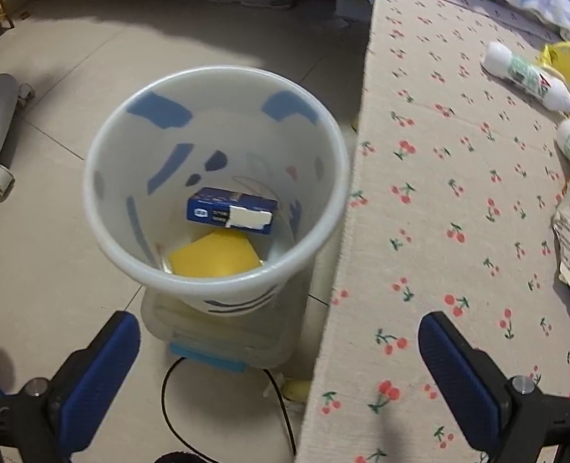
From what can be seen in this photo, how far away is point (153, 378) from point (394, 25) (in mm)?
539

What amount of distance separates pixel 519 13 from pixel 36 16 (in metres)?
1.59

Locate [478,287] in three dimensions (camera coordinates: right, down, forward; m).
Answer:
(0.117, 0.035, 0.176)

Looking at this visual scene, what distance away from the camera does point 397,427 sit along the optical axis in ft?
0.47

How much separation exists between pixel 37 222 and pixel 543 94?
0.79 metres

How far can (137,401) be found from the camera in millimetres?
404

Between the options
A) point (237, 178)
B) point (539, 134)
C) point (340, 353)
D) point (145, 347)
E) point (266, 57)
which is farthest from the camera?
point (266, 57)

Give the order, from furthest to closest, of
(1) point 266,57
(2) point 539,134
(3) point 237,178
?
(1) point 266,57 > (3) point 237,178 > (2) point 539,134

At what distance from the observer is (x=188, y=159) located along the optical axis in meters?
0.33

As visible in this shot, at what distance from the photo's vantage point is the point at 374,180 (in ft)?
0.67

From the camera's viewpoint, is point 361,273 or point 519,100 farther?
point 519,100

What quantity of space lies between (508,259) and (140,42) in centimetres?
92.7

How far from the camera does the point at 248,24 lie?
2.520ft

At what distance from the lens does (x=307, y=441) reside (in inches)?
5.42

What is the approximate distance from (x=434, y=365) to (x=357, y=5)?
0.95 m

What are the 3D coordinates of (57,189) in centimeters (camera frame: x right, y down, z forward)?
(-44.2, -7.9, 53.9)

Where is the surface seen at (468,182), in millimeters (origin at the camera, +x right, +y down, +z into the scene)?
(129, -34, 208)

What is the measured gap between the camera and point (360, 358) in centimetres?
15.8

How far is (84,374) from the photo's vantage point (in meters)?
0.07

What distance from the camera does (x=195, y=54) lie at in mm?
707

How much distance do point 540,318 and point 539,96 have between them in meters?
0.23

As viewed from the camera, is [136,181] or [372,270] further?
[136,181]

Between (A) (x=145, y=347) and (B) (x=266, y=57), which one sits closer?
(A) (x=145, y=347)
